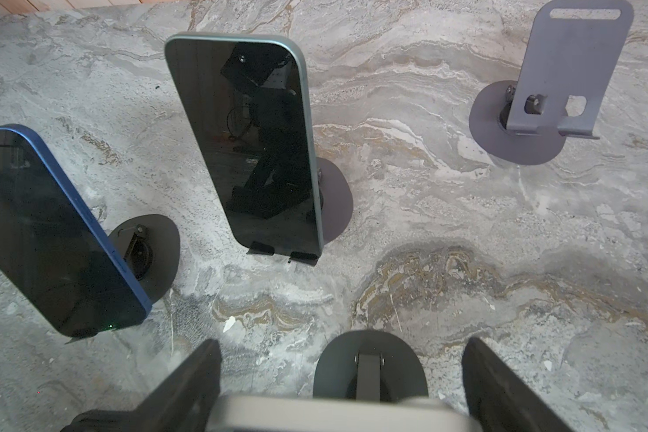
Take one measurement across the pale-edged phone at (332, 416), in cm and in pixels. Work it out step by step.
Physical size: about 6.4 cm
Edge pixels: (214, 407), (480, 429)
Size in the image = sqrt((480 - 214)^2 + (429 - 407)^2) = 267 px
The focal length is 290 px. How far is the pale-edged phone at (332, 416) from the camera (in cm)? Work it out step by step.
Depth = focal length * physical size / size in the image = 290 * 6.4 / 267 = 7.0 cm
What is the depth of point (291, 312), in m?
0.240
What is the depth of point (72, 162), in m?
0.328
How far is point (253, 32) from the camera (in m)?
0.365
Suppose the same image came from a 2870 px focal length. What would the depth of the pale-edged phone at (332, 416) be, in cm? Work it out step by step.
Depth = focal length * physical size / size in the image = 2870 * 6.4 / 267 = 68.8 cm
